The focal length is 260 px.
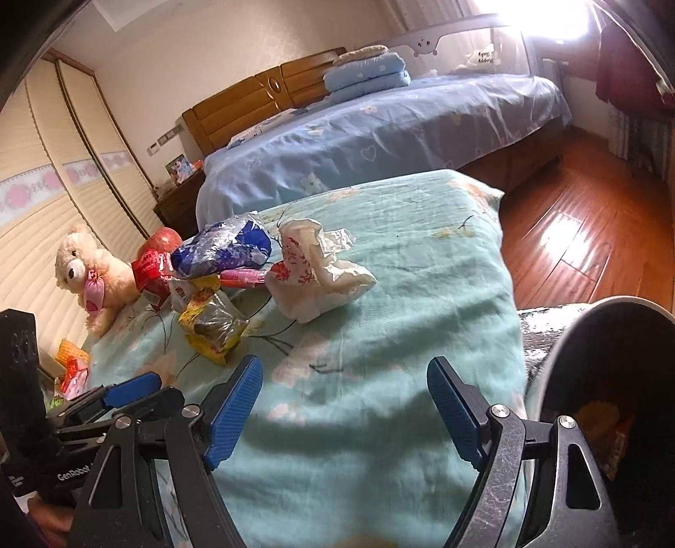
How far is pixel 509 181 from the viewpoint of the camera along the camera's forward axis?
0.817 m

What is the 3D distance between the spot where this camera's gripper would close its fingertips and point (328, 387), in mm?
25

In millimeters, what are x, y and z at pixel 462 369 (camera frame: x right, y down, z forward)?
(61, 41, 118)

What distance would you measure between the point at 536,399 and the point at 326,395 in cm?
11.9

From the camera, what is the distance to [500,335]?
0.406 ft

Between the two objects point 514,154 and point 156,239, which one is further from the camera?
point 514,154

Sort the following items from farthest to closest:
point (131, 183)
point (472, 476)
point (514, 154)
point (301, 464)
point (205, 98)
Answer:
1. point (205, 98)
2. point (131, 183)
3. point (514, 154)
4. point (301, 464)
5. point (472, 476)

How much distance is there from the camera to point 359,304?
17.9 centimetres

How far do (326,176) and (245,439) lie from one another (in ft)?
1.565

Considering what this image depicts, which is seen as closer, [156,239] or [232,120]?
[156,239]

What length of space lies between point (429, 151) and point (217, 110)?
7.092 ft

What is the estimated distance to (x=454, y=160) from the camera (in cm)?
60.7

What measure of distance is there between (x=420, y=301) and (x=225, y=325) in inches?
5.60

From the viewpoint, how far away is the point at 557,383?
0.110m

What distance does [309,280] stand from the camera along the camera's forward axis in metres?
0.161

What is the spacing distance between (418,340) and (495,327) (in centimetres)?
4.6

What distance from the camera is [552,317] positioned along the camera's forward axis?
1.168 ft

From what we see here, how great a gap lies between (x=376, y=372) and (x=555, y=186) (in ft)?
4.484

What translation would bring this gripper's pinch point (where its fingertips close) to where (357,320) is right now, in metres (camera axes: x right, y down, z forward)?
(0.008, -0.016, 0.040)

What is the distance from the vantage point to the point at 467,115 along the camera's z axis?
21.65 inches

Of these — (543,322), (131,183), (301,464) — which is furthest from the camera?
(131,183)

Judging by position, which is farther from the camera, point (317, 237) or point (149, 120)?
point (149, 120)

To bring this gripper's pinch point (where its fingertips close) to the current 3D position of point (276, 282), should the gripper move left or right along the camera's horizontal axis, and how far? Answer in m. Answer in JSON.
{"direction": "left", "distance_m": 0.043}

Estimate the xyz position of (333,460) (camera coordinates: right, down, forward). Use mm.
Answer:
(-5, 87, 112)

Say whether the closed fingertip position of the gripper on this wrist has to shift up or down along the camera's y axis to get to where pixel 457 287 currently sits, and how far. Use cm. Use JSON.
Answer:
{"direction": "up", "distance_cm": 3.8}

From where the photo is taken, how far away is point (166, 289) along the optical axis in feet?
0.946

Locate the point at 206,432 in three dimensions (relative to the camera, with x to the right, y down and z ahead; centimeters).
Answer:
(-4.4, 4.5, 6.5)
